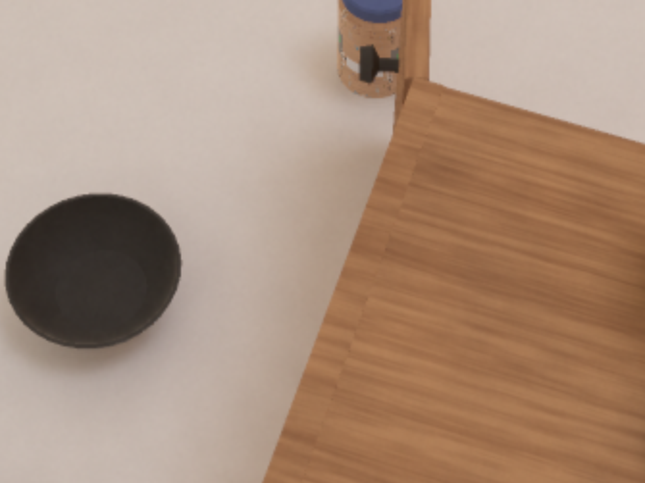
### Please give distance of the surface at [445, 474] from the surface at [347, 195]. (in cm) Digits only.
44.5

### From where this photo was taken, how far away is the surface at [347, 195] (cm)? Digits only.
103.3

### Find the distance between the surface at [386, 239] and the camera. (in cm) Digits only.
67.6

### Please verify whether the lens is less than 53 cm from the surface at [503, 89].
Nope.

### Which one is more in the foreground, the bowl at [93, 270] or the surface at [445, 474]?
surface at [445, 474]

